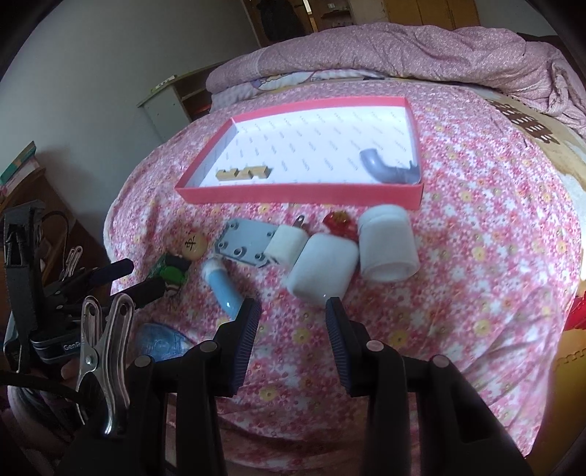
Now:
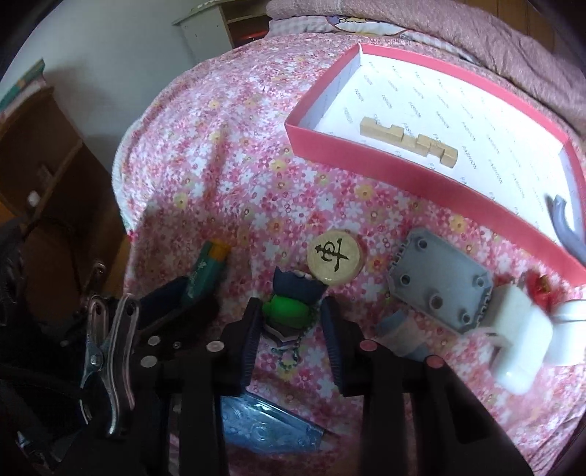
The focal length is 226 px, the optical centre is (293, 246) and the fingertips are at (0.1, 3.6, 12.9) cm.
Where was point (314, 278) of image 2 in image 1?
[183, 257]
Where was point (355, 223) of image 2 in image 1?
[207, 228]
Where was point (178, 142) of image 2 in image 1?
[136, 209]
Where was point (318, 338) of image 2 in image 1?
[187, 288]
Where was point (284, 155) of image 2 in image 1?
[184, 205]
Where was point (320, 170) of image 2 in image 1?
[198, 207]
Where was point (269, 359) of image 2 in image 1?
[168, 304]
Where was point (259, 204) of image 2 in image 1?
[169, 232]
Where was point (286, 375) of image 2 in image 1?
[175, 312]
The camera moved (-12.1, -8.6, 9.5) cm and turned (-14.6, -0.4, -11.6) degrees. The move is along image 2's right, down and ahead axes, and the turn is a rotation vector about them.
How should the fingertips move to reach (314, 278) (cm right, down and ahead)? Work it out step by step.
In image 1: (183, 257)
Lens distortion: too large to triangulate
Estimated depth ≈ 12.1 cm
Right of the camera = (x - centre x) · depth / focal length = (314 - 293) · 12.1 / 226 = 1.1 cm
Down from the camera = (y - centre y) · depth / focal length = (278 - 246) · 12.1 / 226 = 1.7 cm
From the fingertips = (right, down, depth) - fingertips = (1.1, 1.7, 12.1) - (0.1, 3.6, 12.9) = (1.0, -1.9, -0.8) cm
Would the fingertips close on that exact spot? no
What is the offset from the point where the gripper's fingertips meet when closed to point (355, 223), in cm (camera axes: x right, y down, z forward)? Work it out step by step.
In image 1: (207, 228)
Lens distortion: small
Without the rotation = (207, 228) rotated by (14.6, 0.4, 11.6) degrees = (215, 150)
Parallax in x = 215 - 355 = -140 px
Pixels from centre = 215 - 293 = -78 px
Depth = (focal length · move right - pixels from centre · move ahead) / parallax = (226 · (-12.1) - (-78) · 9.5) / (-140) = (-2734.6 - (-741)) / (-140) = -1993.6 / (-140) = 14.2 cm
Right of the camera ≈ 4.1 cm
Down from the camera ≈ -1.5 cm
From the fingertips = (right, down, depth) - fingertips = (4.1, -1.5, 14.2) - (0.1, 3.6, 12.9) = (4.0, -5.1, 1.3) cm
Would the fingertips close on that exact spot? no
